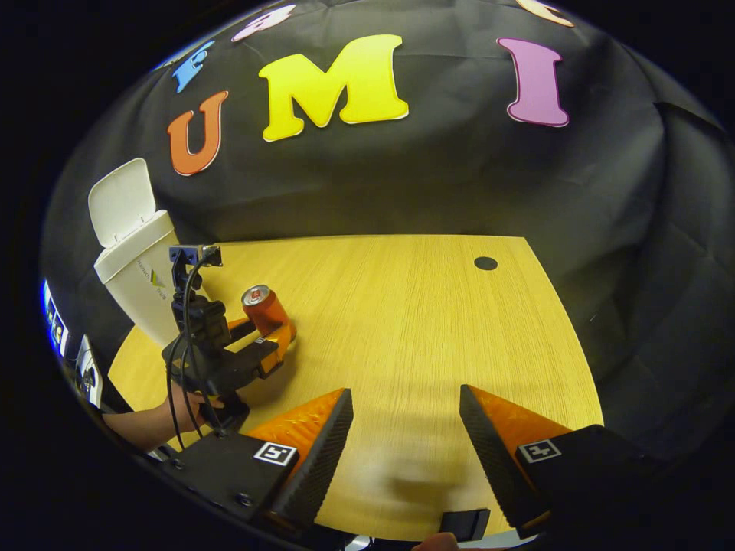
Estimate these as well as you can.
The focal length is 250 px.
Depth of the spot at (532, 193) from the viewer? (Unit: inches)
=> 18.0 inches
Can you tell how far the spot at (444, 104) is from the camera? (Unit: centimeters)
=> 36.8 centimeters
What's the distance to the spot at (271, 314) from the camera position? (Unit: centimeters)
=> 36.1 centimeters
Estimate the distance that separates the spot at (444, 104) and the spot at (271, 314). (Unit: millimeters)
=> 550 millimeters
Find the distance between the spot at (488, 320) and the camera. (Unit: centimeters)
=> 37.8 centimeters
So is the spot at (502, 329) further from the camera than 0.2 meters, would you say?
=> Yes
